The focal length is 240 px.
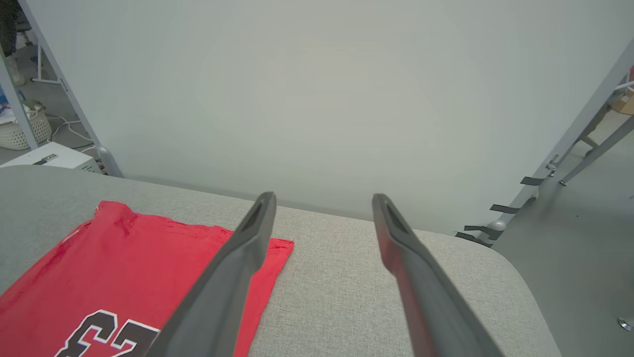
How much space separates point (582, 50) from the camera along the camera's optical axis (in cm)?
36.1

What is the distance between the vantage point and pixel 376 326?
29.0 centimetres

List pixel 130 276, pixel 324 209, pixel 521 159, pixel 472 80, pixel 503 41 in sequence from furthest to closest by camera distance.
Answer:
1. pixel 324 209
2. pixel 521 159
3. pixel 472 80
4. pixel 503 41
5. pixel 130 276

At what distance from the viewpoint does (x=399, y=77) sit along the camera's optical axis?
0.45 meters

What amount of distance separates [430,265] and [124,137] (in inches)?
34.72

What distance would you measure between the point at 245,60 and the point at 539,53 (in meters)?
0.52

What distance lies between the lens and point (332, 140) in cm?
56.2

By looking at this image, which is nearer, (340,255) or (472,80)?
(340,255)

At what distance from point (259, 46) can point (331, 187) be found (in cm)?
36.7

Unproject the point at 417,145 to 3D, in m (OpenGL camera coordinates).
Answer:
(0.220, 0.070, -0.528)

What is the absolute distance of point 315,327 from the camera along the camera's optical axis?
0.928 ft

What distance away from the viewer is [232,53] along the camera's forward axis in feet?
1.58

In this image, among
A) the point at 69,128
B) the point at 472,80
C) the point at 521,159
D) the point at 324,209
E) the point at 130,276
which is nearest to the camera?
the point at 130,276

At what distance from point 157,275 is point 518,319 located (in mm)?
487

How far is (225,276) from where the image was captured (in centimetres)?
6.7

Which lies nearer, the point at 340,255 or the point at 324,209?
the point at 340,255

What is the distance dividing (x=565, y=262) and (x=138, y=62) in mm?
1474

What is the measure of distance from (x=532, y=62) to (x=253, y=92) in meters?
0.51

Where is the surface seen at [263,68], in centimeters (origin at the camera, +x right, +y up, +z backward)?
(-10.6, 22.0, -48.9)

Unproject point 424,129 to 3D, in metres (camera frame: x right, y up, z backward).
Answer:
(0.224, 0.100, -0.501)

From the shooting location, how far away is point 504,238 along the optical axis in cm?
93.5

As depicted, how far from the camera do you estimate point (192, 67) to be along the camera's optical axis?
0.52 meters

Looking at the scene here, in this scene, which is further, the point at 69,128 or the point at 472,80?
the point at 69,128
